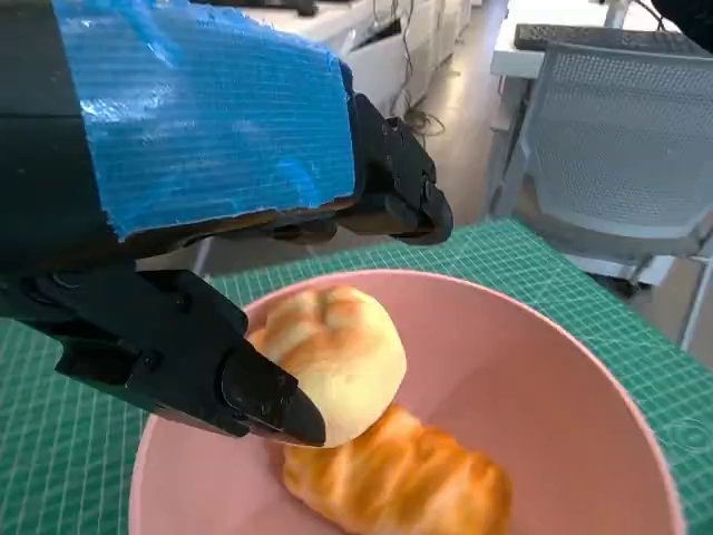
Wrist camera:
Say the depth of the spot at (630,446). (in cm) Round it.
around 17cm

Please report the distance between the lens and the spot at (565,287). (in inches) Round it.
around 16in

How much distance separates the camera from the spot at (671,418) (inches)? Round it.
around 11in

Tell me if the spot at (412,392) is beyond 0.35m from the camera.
no

